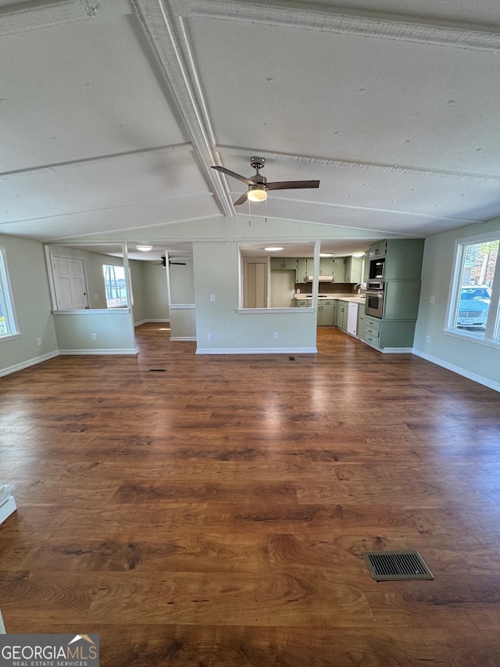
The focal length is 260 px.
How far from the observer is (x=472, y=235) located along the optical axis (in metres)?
4.16

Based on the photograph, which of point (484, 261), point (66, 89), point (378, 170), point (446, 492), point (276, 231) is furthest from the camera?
point (276, 231)

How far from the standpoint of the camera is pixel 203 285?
5.43 meters

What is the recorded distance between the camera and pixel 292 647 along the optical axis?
1.09m

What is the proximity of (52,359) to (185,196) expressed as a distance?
14.6ft

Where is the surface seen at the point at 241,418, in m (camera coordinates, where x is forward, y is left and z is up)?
(2.98, 0.09, -0.97)

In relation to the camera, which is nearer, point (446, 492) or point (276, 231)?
point (446, 492)

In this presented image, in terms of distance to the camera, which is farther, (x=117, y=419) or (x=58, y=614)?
(x=117, y=419)

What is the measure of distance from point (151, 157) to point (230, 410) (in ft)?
9.22

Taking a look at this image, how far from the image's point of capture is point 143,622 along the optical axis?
1.17m

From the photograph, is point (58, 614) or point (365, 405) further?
point (365, 405)

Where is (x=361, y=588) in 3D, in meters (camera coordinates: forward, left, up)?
(1.30, -0.55, -1.26)

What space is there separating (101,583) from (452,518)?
2.10 m

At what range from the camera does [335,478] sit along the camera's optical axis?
2057 millimetres

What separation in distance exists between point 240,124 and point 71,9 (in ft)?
4.01

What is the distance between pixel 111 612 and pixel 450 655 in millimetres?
1452

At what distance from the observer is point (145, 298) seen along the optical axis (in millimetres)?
10078

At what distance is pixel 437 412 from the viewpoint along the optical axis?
3.09m

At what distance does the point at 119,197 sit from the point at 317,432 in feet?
12.5

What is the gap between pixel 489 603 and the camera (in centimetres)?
124

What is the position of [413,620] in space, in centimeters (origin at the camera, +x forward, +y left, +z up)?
(118, -73, -128)

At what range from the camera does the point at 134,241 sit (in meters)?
5.40

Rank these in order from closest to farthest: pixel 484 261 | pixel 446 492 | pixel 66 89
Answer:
1. pixel 66 89
2. pixel 446 492
3. pixel 484 261
